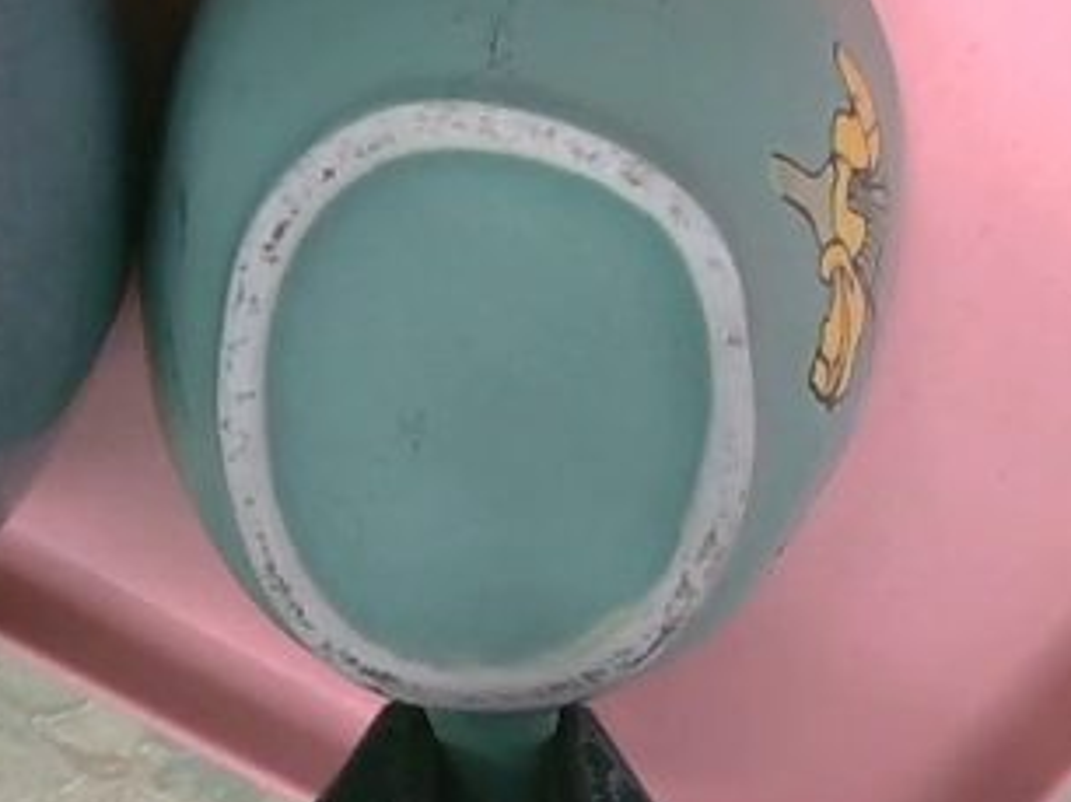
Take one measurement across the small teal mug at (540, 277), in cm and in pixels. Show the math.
Actual size ≈ 6.2 cm
Opposite edges: (167, 176), (866, 365)
Apparent size = sqrt((866 - 167)^2 + (365 - 176)^2) = 724 px
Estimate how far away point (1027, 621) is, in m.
0.18
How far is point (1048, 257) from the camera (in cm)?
15.7
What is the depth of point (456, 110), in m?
0.10
